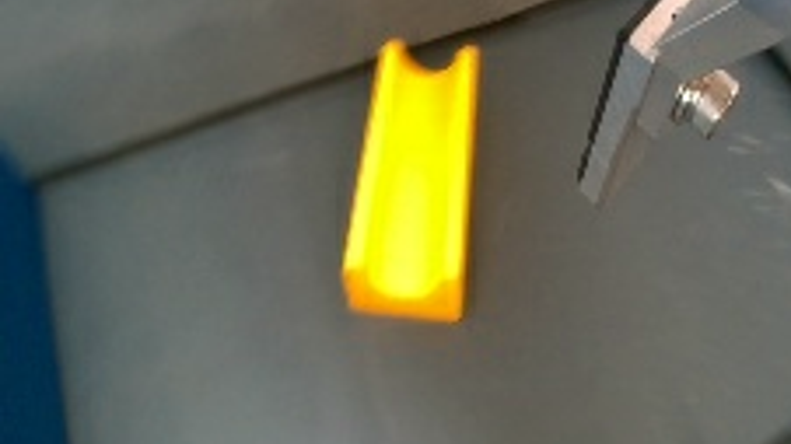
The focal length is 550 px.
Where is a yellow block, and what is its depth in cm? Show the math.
Pixel: (407, 249)
Edge pixels: (357, 176), (469, 184)
Size in pixels = √((469 − 357)² + (184 − 176)²) = 112 px
Actual size ≈ 4.8 cm
Depth = focal length × actual size / size in pixels = 550 × 4.8 / 112 = 23.6 cm
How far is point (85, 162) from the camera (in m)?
0.278
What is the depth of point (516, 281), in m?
0.247
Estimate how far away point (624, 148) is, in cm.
11.9
